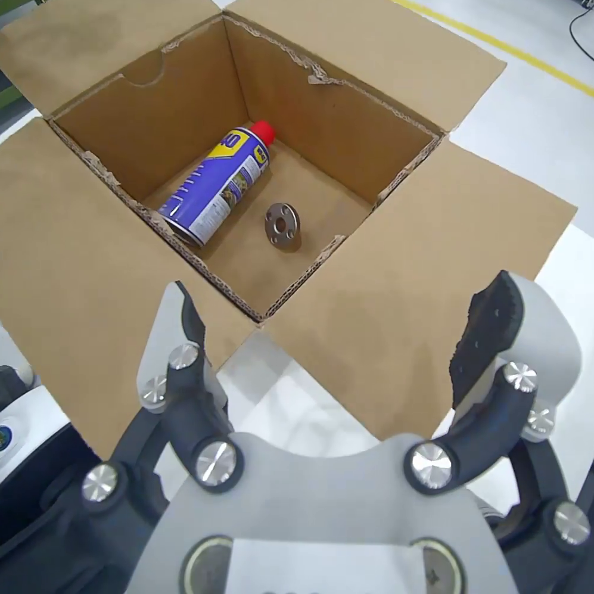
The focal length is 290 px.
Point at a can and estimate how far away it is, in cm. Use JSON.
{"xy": [218, 183], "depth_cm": 33.7}
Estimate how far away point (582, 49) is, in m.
1.806
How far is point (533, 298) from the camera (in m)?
0.079
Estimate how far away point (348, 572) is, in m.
0.045
